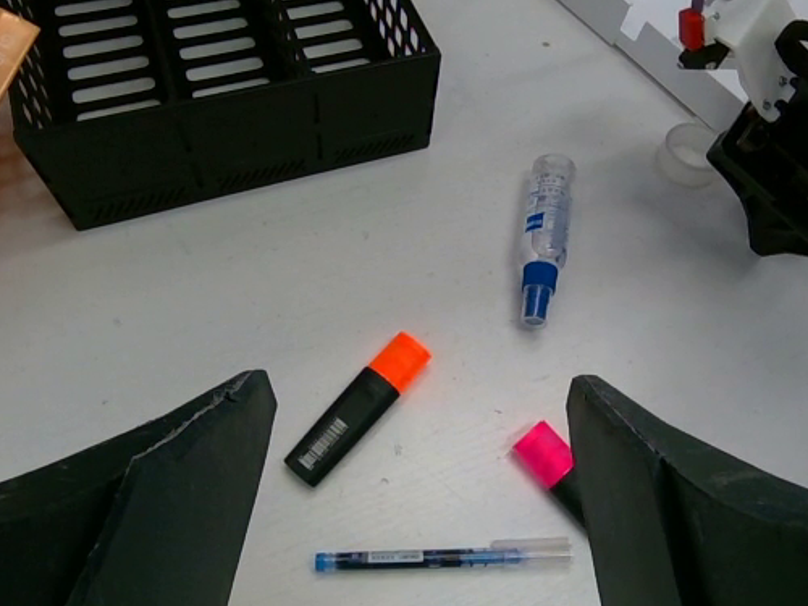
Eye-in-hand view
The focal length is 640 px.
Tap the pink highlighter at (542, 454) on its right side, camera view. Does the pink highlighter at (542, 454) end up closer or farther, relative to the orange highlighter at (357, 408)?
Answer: closer
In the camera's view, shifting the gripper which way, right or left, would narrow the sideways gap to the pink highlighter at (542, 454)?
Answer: right
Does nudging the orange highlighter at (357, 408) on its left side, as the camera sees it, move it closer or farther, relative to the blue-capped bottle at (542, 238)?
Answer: closer
